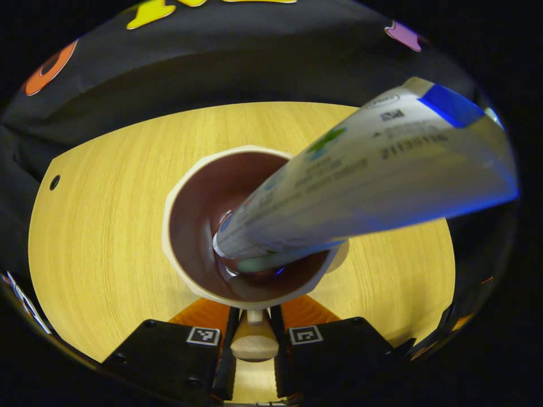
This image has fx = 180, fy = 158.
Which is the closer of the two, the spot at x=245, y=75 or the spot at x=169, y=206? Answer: The spot at x=169, y=206.
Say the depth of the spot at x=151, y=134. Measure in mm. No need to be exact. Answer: 277 millimetres.
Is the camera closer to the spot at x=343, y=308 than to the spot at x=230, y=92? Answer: Yes.
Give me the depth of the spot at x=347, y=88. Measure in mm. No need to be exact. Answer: 282 millimetres.
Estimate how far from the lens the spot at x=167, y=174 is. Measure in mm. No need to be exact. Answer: 248 millimetres.
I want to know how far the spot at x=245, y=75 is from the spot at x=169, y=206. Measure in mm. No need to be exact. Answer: 335 millimetres.
